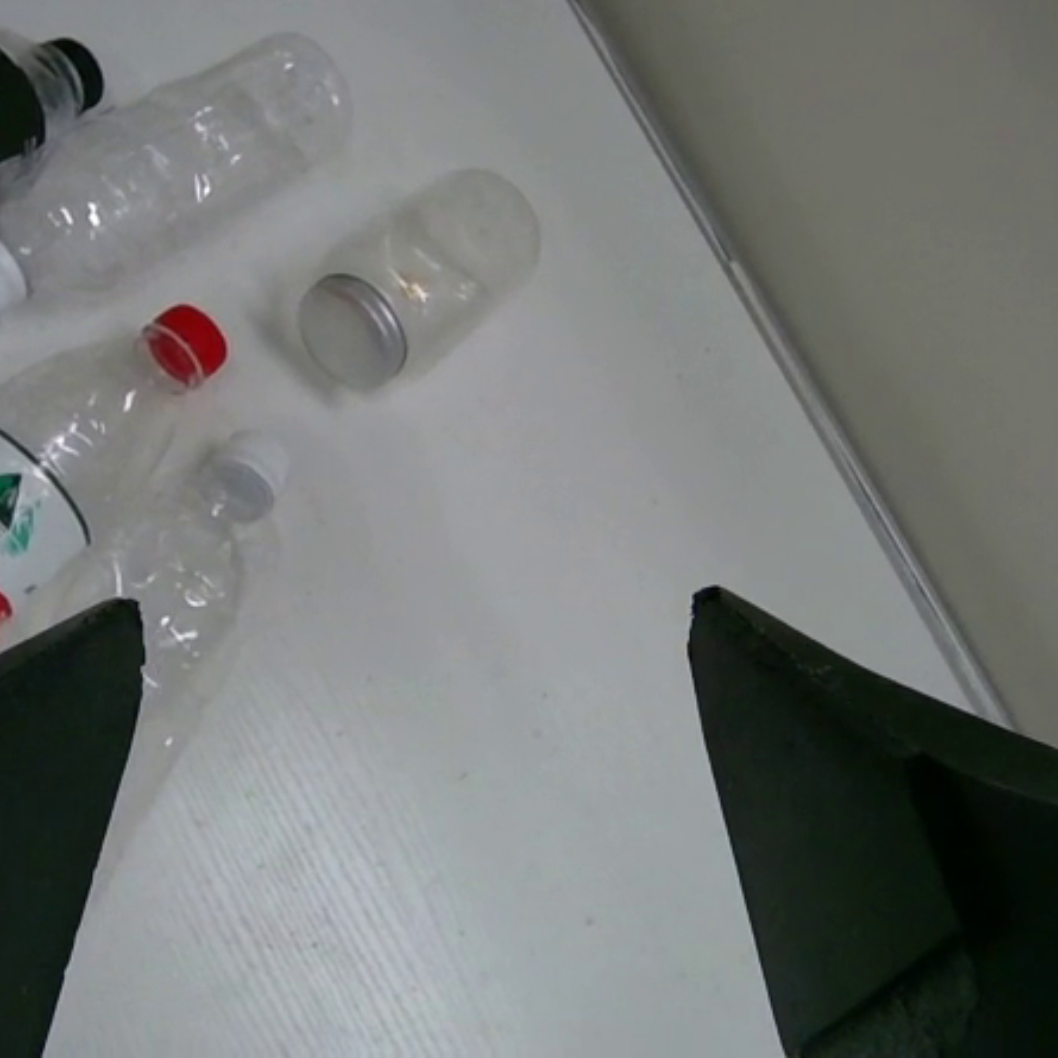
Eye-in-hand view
The grey lid located at (x=353, y=334) and the bottle located at (x=210, y=143) sit about 10.4 centimeters from each other.
The width of the red cap located at (x=189, y=343) is 3.2 centimeters.
The camera is separated from the bottle located at (x=210, y=143) by 41.3 centimeters.
